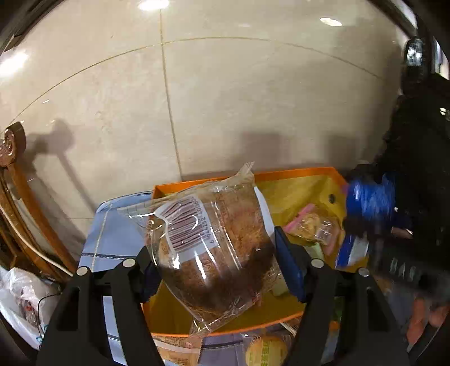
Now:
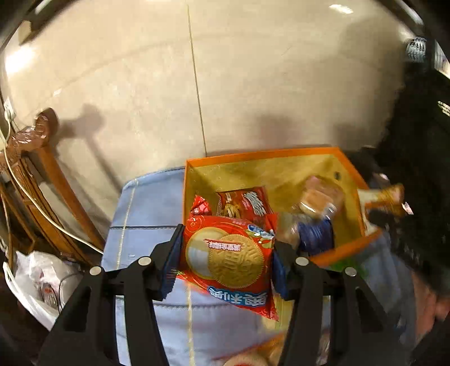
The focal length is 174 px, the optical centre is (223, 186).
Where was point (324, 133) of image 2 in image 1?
[316, 149]
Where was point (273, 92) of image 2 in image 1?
[256, 104]
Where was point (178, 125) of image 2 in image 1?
[149, 144]
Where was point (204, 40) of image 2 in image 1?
[176, 45]
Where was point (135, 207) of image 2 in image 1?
[107, 232]
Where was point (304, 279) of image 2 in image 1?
on the gripper
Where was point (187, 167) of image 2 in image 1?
[155, 192]
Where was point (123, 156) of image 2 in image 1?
[96, 176]
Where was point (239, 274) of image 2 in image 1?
moved
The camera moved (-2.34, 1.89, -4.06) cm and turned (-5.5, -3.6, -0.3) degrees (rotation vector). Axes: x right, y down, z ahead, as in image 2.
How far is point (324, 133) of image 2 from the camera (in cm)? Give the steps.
Match in image 1: (316, 149)
Lens distortion: too large to triangulate
Depth by eye ≈ 33.8 cm
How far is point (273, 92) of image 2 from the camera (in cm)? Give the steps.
Match in image 1: (256, 104)
Lens distortion: too large to triangulate
Depth by eye ≈ 27.4 cm
